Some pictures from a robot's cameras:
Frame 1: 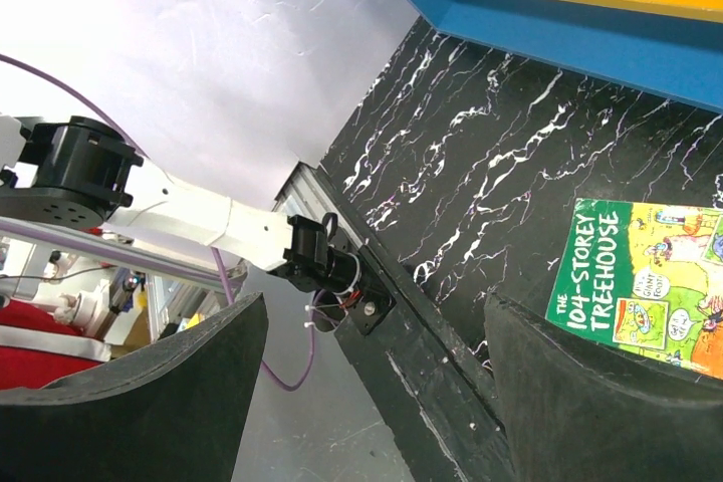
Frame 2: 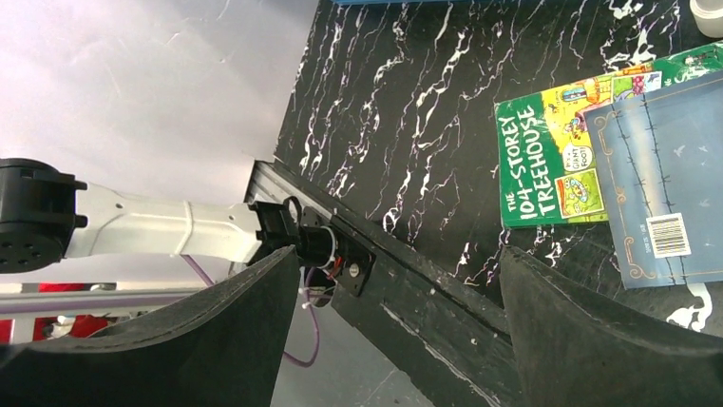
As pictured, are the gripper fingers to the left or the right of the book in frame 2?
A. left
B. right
A.

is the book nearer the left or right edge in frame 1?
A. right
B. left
A.

